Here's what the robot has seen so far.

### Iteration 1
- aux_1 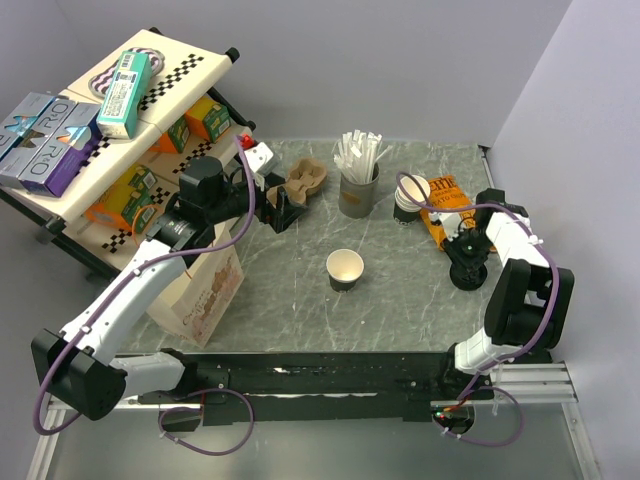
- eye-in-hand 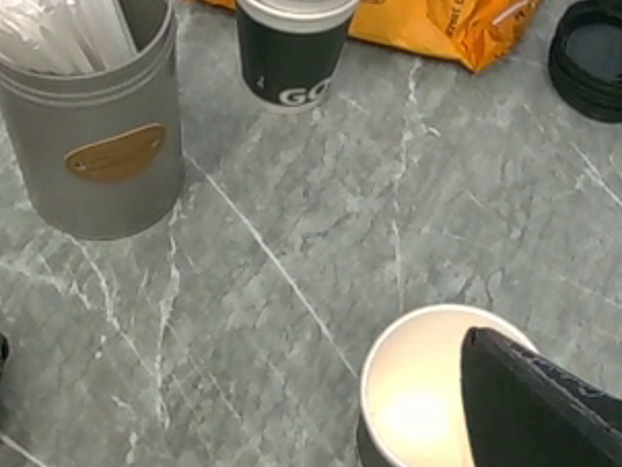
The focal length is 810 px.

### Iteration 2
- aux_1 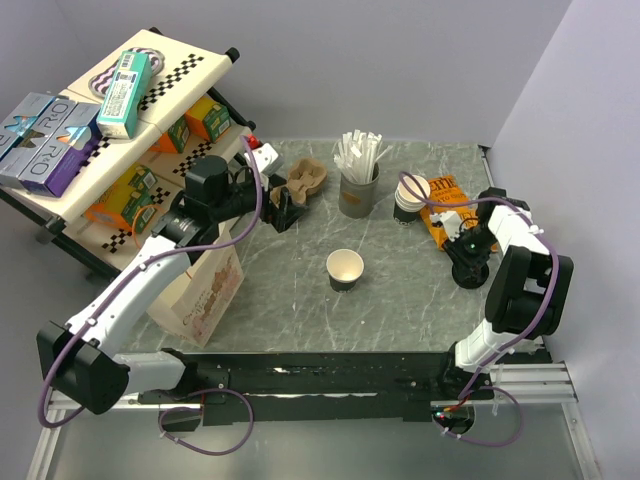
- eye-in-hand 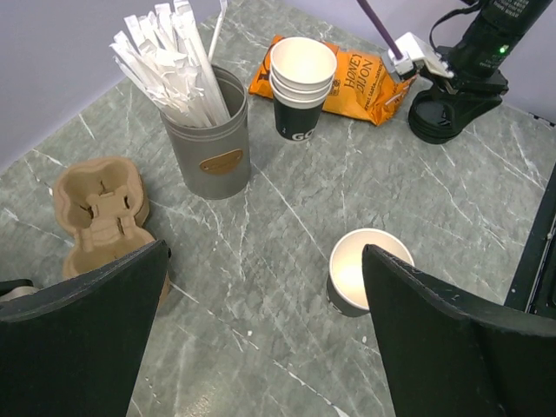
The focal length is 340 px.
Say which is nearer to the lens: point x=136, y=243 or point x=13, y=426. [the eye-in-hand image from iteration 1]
Point x=13, y=426
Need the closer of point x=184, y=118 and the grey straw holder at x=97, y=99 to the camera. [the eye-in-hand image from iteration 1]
The grey straw holder at x=97, y=99
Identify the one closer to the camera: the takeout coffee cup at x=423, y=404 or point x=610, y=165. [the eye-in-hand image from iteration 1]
The takeout coffee cup at x=423, y=404
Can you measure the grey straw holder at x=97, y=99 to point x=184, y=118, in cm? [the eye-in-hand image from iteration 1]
Around 17.3 centimeters
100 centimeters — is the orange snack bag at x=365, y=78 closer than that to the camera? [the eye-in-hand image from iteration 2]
Yes
